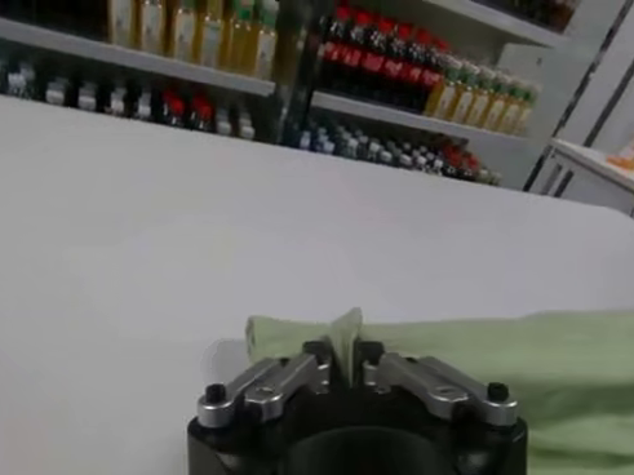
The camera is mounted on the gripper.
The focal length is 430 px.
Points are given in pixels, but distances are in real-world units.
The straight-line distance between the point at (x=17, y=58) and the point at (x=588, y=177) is 67.9 inches.
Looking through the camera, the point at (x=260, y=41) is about 46.3 inches away.
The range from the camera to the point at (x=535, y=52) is 63.4 inches.
